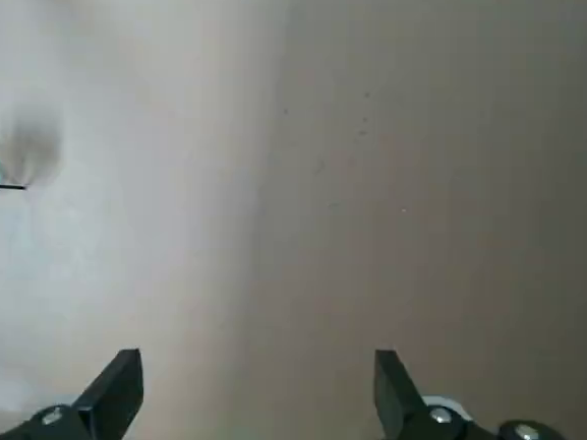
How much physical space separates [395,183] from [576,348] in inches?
15.68

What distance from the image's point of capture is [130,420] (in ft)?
0.429

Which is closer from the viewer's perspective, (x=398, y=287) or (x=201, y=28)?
(x=201, y=28)

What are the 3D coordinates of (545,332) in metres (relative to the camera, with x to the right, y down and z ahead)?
(0.402, 0.180, 0.635)

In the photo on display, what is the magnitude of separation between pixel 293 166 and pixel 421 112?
20.5 centimetres

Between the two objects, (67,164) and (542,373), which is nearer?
(67,164)

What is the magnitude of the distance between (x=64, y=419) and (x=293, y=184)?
518 millimetres

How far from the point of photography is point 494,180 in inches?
23.58

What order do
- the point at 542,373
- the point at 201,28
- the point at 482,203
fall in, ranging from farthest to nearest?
the point at 542,373
the point at 482,203
the point at 201,28

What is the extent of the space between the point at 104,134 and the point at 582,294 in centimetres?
78.0

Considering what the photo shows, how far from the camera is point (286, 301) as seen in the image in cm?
62.5

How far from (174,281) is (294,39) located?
0.411 meters

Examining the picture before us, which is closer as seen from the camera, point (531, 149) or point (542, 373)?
point (531, 149)

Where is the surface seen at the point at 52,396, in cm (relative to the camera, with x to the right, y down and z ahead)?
(-40.6, 29.8, 64.8)

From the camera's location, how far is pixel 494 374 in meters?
0.645

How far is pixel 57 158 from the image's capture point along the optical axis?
0.590 m

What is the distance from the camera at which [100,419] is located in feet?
0.354

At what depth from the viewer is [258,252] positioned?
24.16 inches

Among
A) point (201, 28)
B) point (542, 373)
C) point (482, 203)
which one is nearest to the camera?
point (201, 28)

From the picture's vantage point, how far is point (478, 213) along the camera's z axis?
606 mm

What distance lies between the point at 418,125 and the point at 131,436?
0.690 metres

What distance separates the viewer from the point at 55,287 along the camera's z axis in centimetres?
62.0

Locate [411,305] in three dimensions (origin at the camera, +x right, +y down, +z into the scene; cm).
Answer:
(18.6, 13.5, 62.7)
